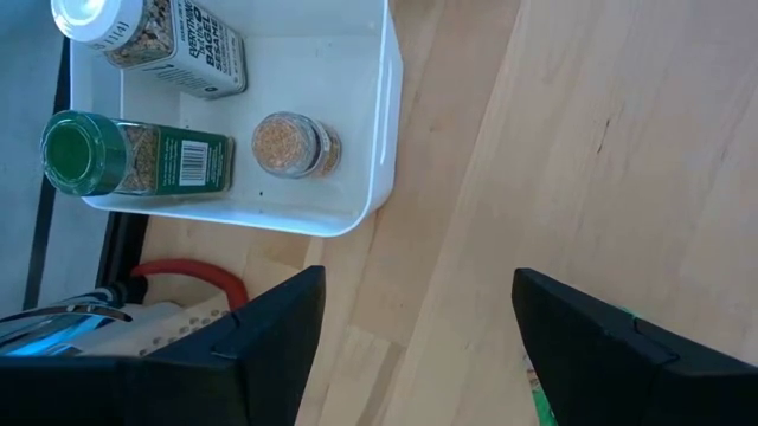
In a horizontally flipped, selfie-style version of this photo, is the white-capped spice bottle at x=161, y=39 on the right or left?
Right.

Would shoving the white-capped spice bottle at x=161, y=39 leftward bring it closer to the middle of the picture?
No.

